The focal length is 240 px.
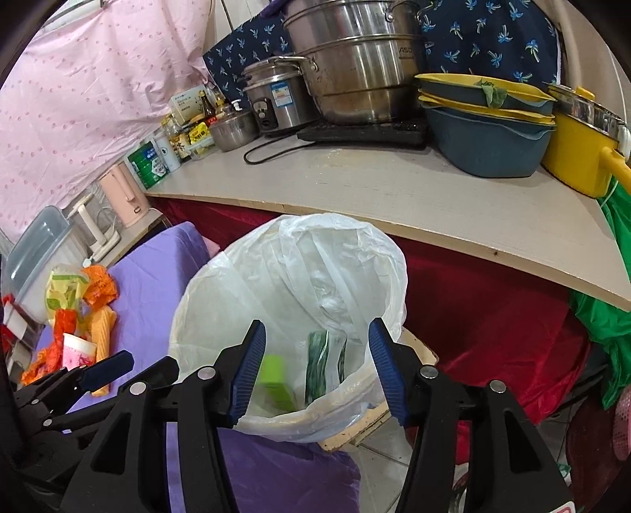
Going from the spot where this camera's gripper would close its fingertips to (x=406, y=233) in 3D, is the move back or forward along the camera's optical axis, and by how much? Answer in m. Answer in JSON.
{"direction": "forward", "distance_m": 0.116}

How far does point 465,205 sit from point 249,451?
1.226ft

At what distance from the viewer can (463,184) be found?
273 millimetres

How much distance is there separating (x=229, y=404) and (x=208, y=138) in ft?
3.125

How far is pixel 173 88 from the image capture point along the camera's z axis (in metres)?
0.798

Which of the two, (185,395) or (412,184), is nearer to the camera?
(185,395)

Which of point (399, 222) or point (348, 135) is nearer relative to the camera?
point (399, 222)

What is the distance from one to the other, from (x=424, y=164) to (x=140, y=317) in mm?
504

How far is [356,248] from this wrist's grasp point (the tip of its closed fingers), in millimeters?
149

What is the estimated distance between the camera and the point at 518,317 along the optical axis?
0.975 feet

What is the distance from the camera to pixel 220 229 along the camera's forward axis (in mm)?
746

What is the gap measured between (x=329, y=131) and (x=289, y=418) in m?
0.471

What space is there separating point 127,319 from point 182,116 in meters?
1.042

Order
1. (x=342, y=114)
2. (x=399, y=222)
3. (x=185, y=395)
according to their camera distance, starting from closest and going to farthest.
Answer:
(x=185, y=395), (x=399, y=222), (x=342, y=114)

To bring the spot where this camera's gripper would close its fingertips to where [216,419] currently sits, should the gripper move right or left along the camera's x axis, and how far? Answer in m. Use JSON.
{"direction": "left", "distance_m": 0.033}

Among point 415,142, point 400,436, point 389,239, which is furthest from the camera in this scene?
point 400,436

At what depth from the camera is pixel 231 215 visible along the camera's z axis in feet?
1.938

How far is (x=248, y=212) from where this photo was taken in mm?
505

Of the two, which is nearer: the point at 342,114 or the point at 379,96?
the point at 379,96

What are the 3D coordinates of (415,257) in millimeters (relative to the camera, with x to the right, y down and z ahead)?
(120, -10, 281)

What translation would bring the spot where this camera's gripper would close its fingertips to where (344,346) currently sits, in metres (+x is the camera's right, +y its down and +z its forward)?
(0.041, 0.091, 0.238)

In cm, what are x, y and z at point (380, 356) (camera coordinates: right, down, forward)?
(2.7, 3.9, 9.6)

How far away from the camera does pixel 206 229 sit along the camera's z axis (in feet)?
2.750

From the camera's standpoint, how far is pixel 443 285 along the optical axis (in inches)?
14.28

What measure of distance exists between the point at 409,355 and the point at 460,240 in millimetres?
171

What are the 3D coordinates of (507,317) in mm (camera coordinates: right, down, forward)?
(324, 89, 315)

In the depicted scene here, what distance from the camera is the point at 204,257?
1.680ft
